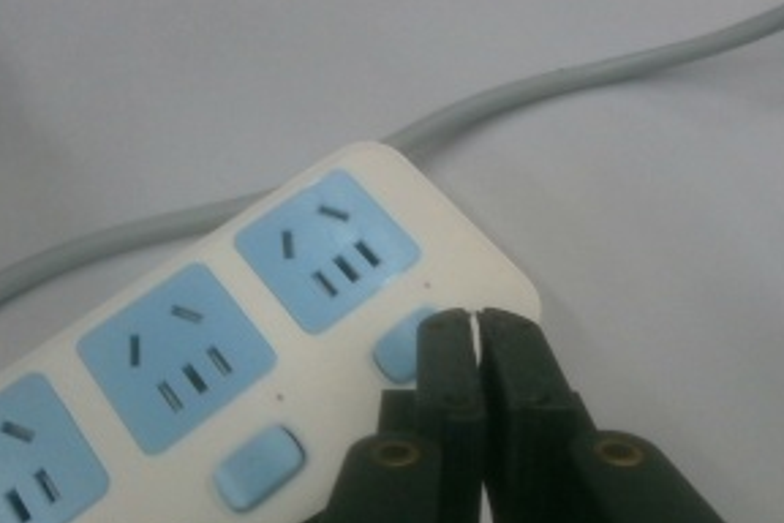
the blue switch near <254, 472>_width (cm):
1
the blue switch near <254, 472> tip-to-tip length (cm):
2
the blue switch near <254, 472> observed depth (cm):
12
